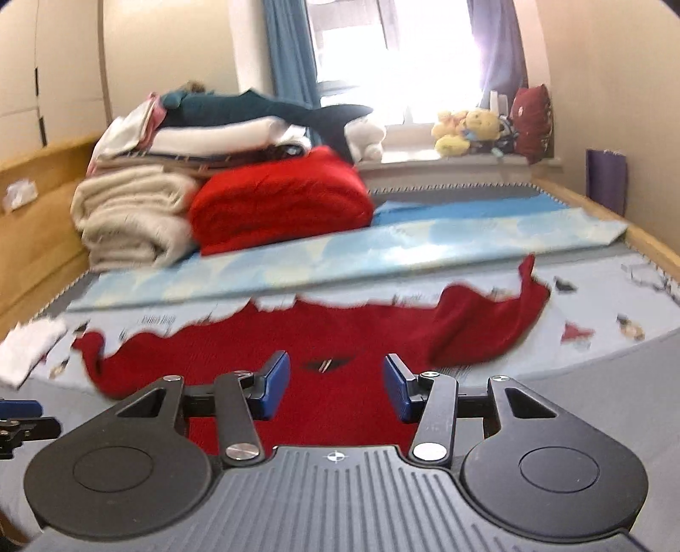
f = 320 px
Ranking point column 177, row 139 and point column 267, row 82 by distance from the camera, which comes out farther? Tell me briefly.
The more distant is point column 267, row 82.
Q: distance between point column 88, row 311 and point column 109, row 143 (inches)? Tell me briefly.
I'd say 25.4 in.
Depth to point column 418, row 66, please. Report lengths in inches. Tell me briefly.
70.5 in.
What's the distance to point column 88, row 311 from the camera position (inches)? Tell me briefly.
31.0 in from the camera.
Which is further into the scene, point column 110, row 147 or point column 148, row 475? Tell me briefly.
My answer is point column 110, row 147.
